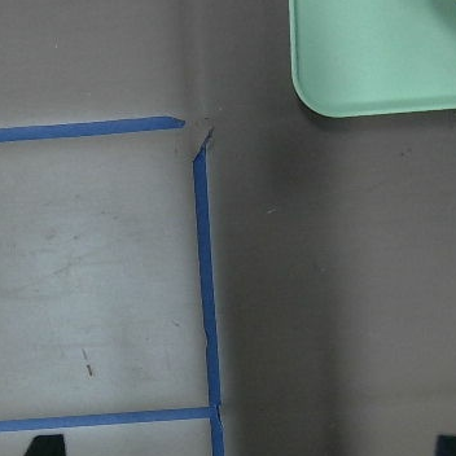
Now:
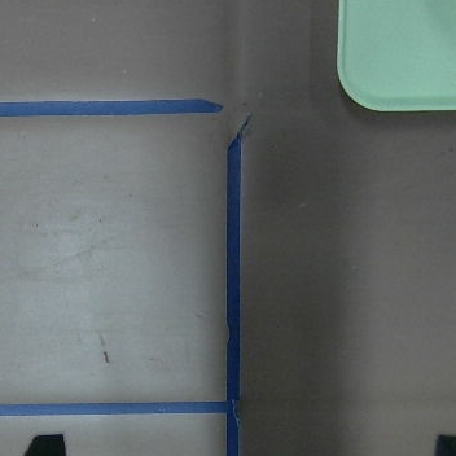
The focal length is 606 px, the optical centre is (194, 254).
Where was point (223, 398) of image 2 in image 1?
[206, 403]
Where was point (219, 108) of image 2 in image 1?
[182, 123]
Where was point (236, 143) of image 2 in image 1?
[201, 156]
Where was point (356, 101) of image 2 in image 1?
[313, 109]
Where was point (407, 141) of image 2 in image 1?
[366, 145]
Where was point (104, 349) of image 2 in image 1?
[87, 362]
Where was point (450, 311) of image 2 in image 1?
[420, 306]
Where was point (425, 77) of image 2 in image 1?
[378, 81]
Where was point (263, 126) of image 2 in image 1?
[226, 138]
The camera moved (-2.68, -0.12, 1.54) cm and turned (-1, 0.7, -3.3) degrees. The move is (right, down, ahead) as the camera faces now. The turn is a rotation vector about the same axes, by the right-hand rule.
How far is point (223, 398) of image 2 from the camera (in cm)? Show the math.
Match in image 1: (206, 403)
Lens distortion: small
Corrected for the turn = (206, 403) rotated by (1, -0.7, 3.3) degrees = (190, 392)
Disparity in x = 190 − 223 = -33 px
Pixels from centre = 190 − 194 = -4 px
Depth = (focal length × move right − pixels from centre × move ahead) / disparity = (606 × (-2.68) − (-4) × 1.54) / (-33) = (-1624.08 − (-6.16)) / (-33) = -1617.92 / (-33) = 49.0 cm
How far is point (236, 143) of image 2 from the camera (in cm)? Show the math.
Match in image 1: (201, 156)
Lens distortion: small
Corrected for the turn = (201, 156) rotated by (1, -0.7, 3.3) degrees = (200, 145)
Disparity in x = 200 − 236 = -36 px
Pixels from centre = 200 − 194 = 6 px
Depth = (focal length × move right − pixels from centre × move ahead) / disparity = (606 × (-2.68) − 6 × 1.54) / (-36) = (-1624.08 − 9.24) / (-36) = -1633.32 / (-36) = 45.4 cm
